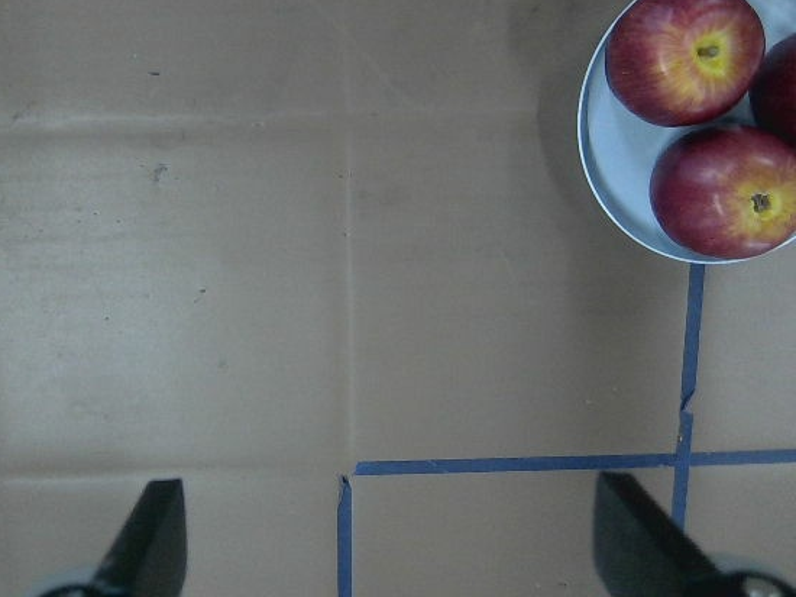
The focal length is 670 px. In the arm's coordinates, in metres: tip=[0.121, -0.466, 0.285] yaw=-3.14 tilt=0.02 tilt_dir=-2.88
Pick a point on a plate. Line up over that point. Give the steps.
Plate: at (610, 155)
Spot straight below the gripper: (350, 296)
Gap right in the image ≈ 0.165 m
Gap up in the image ≈ 0.088 m
Image right, in the arm's axes = (cos(yaw), sin(yaw)) = (cos(-3.14), sin(-3.14)) = (-1.000, -0.002)
Image up, in the arm's axes = (-sin(yaw), cos(yaw)) = (0.002, -1.000)
Move = gap right · image right + gap up · image up = 0.165 · (-1.000, -0.002) + 0.088 · (0.002, -1.000) = (-0.165, -0.088) m
New position = tip + move = (0.121, -0.466) + (-0.165, -0.088) = (-0.044, -0.554) m
Length of the move = √((-0.165)² + (-0.088)²) = 0.187 m
Lined up to begin with (within 0.02 m)? 0.187 ≥ 0.02, so no
